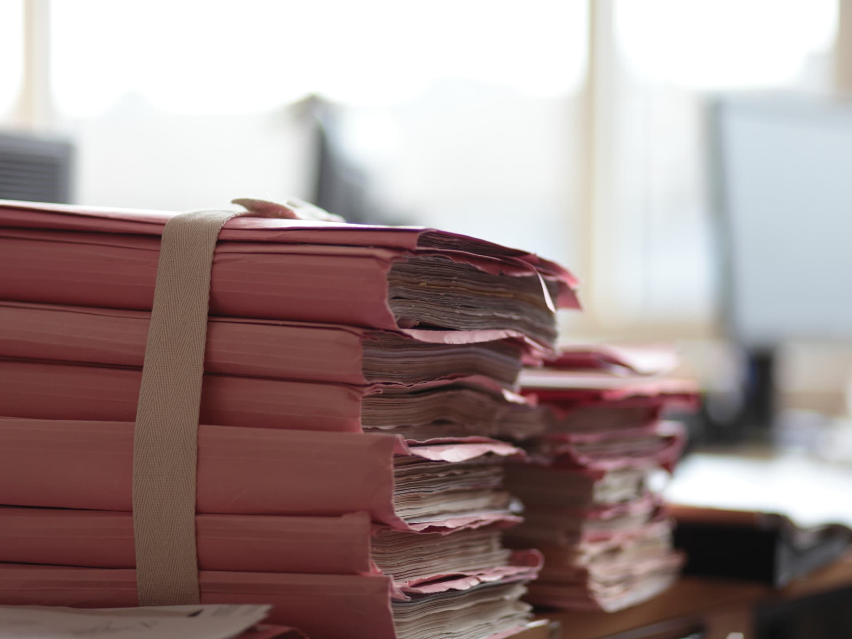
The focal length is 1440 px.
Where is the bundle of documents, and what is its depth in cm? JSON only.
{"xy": [598, 477], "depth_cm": 125.2}
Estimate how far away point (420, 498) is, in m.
1.07
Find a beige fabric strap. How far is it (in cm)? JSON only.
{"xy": [174, 412], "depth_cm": 101.4}
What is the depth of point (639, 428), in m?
1.34
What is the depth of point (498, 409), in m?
1.18
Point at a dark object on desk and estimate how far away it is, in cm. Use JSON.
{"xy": [755, 545], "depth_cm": 141.1}
